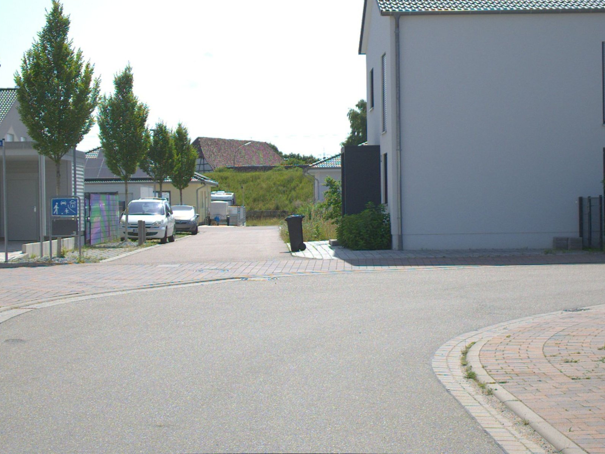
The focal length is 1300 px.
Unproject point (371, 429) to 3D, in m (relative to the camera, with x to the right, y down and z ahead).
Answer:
(0.48, 1.39, 8.99)

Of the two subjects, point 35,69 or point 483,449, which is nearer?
point 483,449

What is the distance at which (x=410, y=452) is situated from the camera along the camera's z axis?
809cm

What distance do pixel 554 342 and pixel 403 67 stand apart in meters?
19.3

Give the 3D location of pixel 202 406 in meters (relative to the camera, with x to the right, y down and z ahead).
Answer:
(-0.75, 1.34, 9.70)

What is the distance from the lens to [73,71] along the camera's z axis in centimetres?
3251

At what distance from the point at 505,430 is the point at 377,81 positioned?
3258 cm

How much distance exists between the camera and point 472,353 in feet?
44.2

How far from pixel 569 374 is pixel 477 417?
2253 millimetres

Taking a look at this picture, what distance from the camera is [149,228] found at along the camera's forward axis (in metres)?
49.7

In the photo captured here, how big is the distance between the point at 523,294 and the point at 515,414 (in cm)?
1183

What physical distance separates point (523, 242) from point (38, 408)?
24.6m

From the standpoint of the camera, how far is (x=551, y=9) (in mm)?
32602

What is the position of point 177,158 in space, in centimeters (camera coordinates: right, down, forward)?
(-605, -328, 6241)

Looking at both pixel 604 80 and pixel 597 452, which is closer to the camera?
pixel 597 452

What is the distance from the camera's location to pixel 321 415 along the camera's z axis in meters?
9.45

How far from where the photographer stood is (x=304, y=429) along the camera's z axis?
29.1 ft

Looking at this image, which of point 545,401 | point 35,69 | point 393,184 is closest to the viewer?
point 545,401

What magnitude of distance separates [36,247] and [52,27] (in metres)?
5.82

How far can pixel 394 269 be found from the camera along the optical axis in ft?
88.6

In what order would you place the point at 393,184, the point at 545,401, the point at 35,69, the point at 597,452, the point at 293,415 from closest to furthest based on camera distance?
the point at 597,452, the point at 293,415, the point at 545,401, the point at 35,69, the point at 393,184

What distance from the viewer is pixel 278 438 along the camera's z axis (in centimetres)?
852
